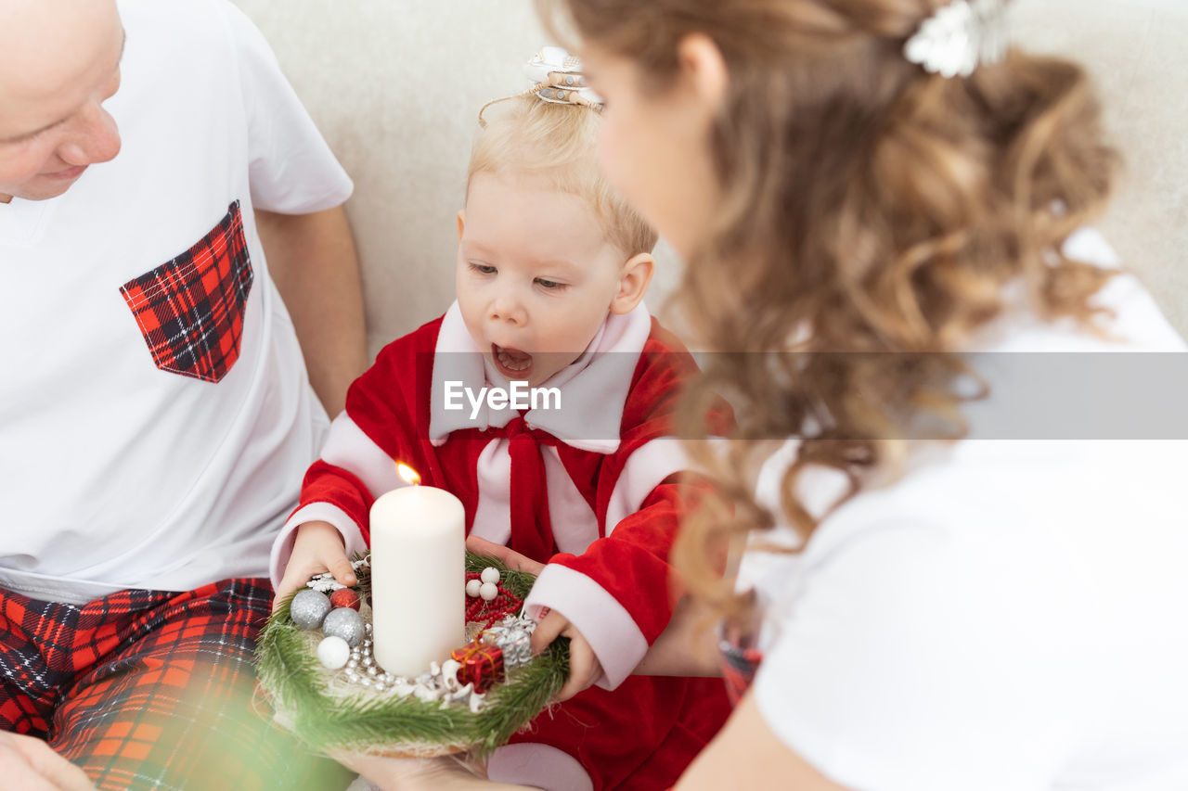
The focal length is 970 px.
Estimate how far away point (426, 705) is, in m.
0.834
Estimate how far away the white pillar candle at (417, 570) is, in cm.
83.3
